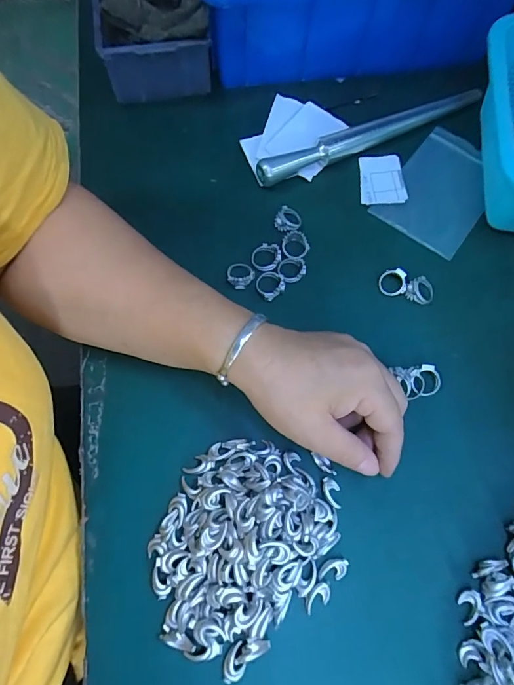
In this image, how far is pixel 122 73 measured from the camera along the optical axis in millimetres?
367

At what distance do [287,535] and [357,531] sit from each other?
0.167ft

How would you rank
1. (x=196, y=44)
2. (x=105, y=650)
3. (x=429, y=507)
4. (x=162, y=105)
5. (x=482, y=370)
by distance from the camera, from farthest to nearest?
(x=162, y=105) → (x=196, y=44) → (x=482, y=370) → (x=429, y=507) → (x=105, y=650)

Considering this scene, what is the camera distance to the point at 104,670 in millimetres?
229

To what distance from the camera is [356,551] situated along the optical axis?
0.844 feet

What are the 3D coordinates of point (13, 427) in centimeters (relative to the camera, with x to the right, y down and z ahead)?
(-10.9, 3.8, 18.1)

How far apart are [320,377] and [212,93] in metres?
0.33

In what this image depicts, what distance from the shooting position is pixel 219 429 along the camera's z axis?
0.906 feet

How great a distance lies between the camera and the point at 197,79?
0.38 meters

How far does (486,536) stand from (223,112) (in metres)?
0.41

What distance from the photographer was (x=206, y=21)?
0.33 m

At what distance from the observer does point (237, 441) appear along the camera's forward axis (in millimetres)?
274

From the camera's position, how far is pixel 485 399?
0.30 metres

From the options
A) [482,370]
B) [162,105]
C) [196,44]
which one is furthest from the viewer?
[162,105]

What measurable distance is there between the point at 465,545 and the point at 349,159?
315 mm

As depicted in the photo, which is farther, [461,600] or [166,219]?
[166,219]

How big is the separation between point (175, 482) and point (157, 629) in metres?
0.08

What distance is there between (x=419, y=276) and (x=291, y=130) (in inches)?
6.82

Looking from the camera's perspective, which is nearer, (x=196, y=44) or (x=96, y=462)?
(x=96, y=462)

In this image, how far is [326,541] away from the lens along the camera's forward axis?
9.82 inches

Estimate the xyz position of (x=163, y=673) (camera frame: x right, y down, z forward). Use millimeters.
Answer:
(-53, 188, 229)

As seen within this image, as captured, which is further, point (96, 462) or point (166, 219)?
point (166, 219)

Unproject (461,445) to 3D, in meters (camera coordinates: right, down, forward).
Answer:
(0.143, 0.072, 0.283)
